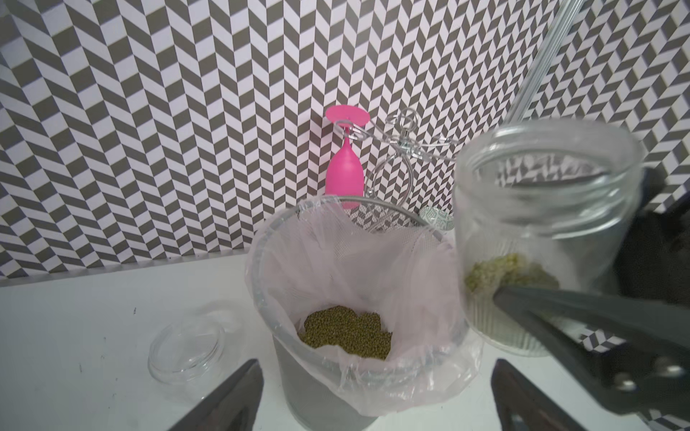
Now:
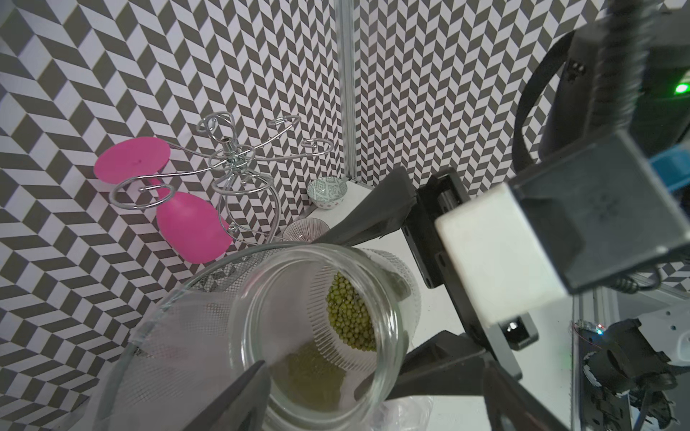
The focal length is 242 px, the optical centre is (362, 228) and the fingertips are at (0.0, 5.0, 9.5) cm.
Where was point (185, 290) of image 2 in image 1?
[336, 200]
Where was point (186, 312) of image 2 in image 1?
[327, 215]
